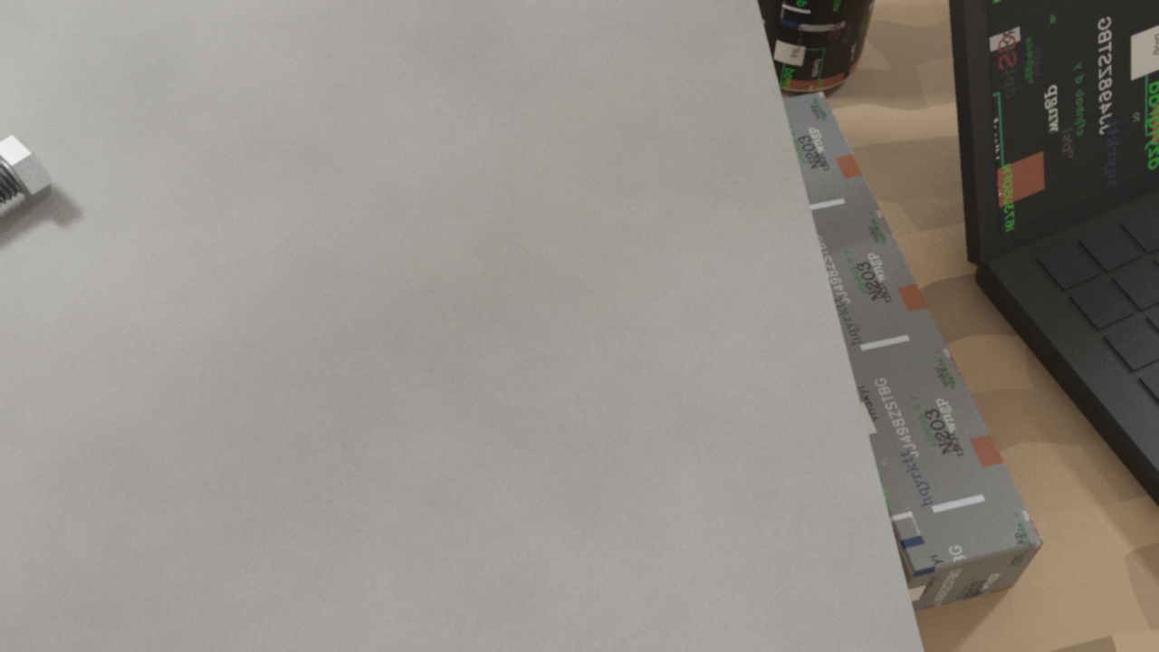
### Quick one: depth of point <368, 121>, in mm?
The camera is 282 mm from point <368, 121>.

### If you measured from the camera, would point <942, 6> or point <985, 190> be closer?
Point <985, 190> sits closer.

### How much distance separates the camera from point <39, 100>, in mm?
Roughly 286 mm.

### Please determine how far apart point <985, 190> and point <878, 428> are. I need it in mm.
About 108 mm apart.

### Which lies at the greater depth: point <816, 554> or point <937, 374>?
That would be point <937, 374>.

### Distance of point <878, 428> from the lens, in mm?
400 mm.

